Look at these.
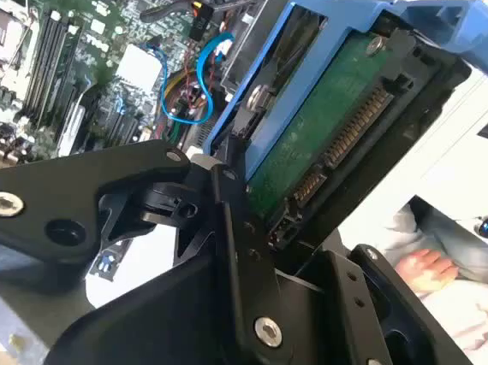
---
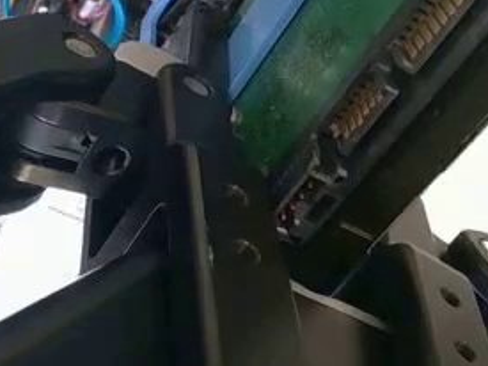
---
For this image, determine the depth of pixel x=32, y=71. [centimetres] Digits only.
9.5

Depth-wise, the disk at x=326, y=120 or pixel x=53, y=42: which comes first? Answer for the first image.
disk at x=326, y=120

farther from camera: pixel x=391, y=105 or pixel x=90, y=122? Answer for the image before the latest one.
pixel x=90, y=122

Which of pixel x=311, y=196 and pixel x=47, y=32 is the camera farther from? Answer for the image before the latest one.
pixel x=47, y=32

